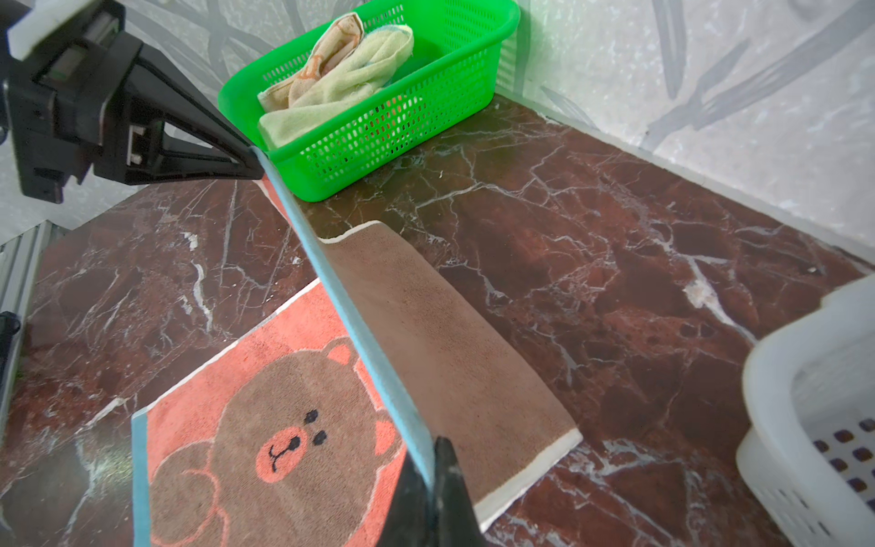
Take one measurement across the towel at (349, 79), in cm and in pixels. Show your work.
True size ~ 27.2 cm
Endpoints: (267, 144), (412, 31)
Size in pixels = sqrt((412 - 267)**2 + (144 - 31)**2) = 184 px
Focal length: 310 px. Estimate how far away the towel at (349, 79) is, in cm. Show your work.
Depth = focal length * true size / size in pixels = 310 * 27.2 / 184 = 45.8 cm
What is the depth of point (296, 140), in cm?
31.6
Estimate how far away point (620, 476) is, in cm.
19.9
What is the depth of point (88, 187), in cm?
56.7
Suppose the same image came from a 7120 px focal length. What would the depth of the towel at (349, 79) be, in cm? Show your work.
Depth = focal length * true size / size in pixels = 7120 * 27.2 / 184 = 1052.5 cm
